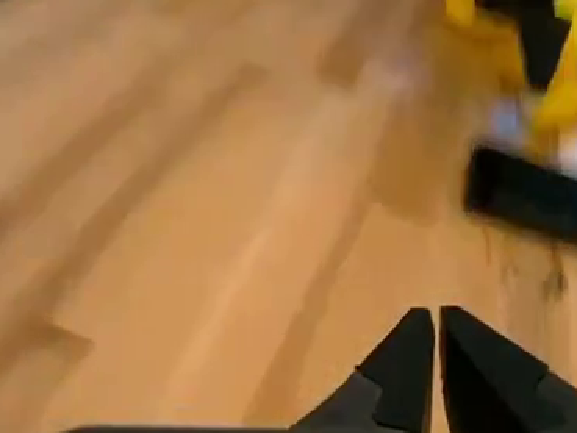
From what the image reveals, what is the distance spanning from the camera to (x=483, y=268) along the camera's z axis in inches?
12.17

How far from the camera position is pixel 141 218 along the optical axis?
1.002ft

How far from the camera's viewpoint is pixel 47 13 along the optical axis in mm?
436

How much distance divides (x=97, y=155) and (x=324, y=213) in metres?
0.143

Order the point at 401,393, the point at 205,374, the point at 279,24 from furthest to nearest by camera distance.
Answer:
the point at 279,24, the point at 205,374, the point at 401,393

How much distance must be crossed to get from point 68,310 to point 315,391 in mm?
124

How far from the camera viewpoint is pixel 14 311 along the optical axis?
0.256 meters

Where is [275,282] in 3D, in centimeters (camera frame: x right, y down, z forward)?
(-0.6, 3.6, 28.4)

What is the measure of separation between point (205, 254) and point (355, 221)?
96 mm

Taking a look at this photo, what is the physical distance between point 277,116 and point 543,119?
0.226m

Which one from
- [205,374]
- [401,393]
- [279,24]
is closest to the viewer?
[401,393]

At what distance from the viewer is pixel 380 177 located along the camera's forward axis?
0.359 meters

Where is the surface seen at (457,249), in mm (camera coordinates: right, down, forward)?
(110, 21, 318)

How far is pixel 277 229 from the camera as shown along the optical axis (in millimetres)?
312

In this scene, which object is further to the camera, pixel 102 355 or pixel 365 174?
pixel 365 174

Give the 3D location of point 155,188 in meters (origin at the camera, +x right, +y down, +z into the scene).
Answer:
(-0.078, -0.016, 0.323)

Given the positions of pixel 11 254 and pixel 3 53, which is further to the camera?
pixel 3 53

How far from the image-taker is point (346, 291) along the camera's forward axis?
284 mm

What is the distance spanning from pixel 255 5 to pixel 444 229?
30.1 cm

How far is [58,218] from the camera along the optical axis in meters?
0.299

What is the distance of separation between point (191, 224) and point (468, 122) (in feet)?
0.825

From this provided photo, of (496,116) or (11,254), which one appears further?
(496,116)

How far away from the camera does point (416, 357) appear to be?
0.078 metres
